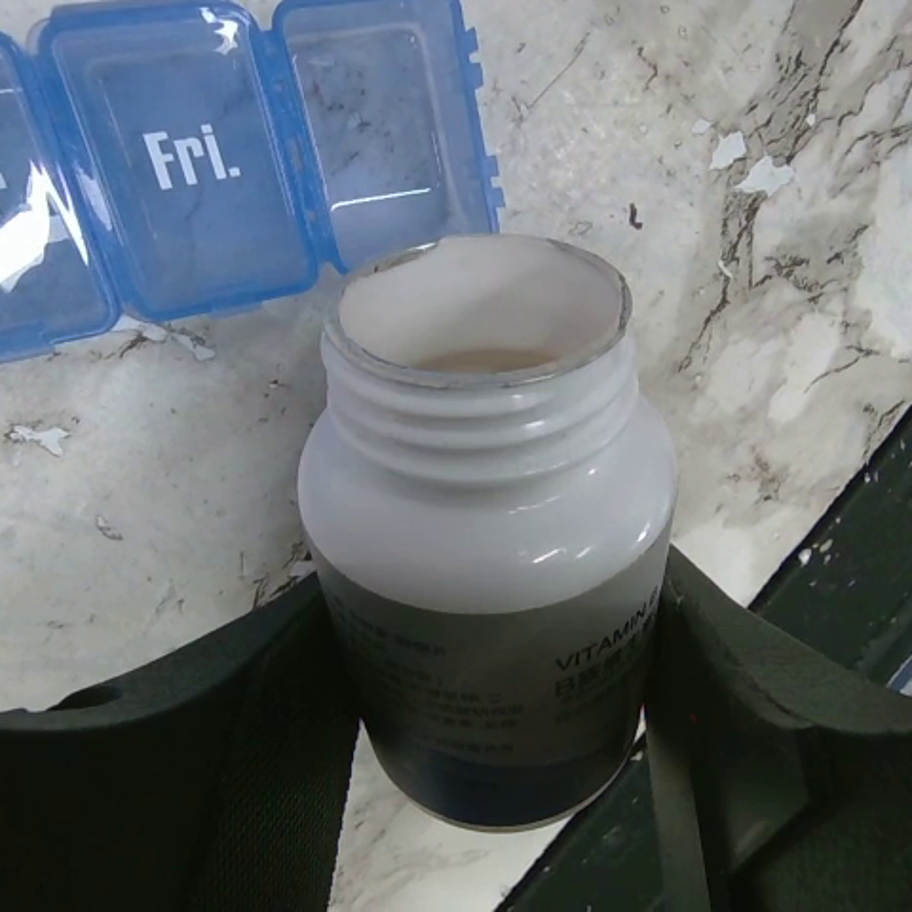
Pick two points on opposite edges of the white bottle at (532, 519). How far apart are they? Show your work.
Physical size ≈ 4.7 cm
Edges: (322, 579), (674, 479)
Size in the image = √((674 - 322)² + (579 - 479)²) = 366 px
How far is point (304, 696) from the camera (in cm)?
9.9
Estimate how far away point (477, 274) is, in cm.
9.7
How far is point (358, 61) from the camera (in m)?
0.12
